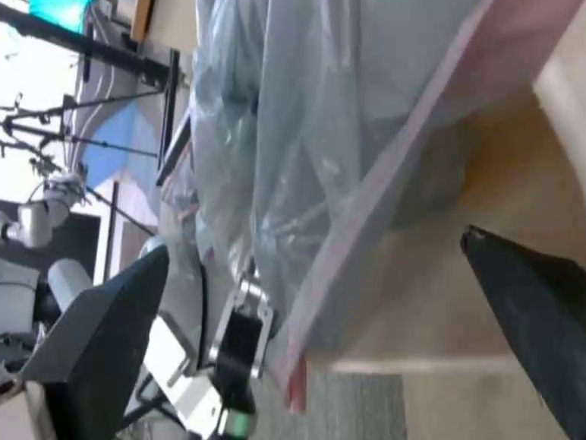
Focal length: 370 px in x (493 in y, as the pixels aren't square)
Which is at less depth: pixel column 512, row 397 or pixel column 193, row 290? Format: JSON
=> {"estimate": "pixel column 512, row 397"}
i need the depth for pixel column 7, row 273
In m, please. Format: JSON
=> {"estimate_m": 1.30}
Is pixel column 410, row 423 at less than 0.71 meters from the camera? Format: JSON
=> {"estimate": true}
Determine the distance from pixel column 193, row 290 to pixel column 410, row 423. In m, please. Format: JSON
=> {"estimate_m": 0.99}
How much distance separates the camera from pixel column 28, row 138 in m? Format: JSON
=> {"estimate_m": 2.23}
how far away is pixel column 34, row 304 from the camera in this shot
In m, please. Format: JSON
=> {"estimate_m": 1.35}
